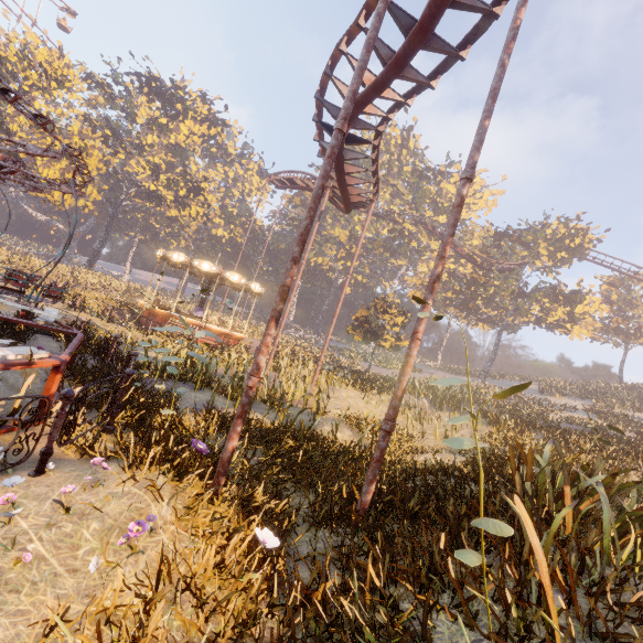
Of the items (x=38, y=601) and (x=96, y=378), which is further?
(x=96, y=378)

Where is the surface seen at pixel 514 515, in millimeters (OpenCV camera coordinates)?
(2202, 2222, 4106)

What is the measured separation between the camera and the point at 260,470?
20.7 ft

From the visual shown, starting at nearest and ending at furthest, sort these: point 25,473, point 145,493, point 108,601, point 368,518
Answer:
point 108,601 → point 145,493 → point 25,473 → point 368,518

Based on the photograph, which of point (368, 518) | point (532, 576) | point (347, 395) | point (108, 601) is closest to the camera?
point (532, 576)

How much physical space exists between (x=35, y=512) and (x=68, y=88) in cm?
3980

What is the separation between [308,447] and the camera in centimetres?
800

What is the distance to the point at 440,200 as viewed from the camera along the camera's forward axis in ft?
184

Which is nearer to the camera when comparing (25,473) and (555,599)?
(555,599)

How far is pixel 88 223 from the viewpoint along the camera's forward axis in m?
75.2

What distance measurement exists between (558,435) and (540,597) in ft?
53.2

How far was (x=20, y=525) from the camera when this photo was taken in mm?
3247

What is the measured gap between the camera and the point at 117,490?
3.91 m

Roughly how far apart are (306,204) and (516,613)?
59.6 metres

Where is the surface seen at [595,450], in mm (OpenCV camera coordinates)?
(11385, 5385, 15061)

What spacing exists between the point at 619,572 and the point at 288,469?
4901 mm

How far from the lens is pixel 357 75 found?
210 inches

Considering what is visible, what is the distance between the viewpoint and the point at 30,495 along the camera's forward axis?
144 inches

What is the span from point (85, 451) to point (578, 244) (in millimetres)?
46199

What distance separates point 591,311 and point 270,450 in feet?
143

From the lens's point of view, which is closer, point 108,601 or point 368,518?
point 108,601

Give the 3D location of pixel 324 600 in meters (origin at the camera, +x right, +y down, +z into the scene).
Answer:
(0.03, 2.60, 3.29)

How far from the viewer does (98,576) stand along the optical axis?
3122 mm
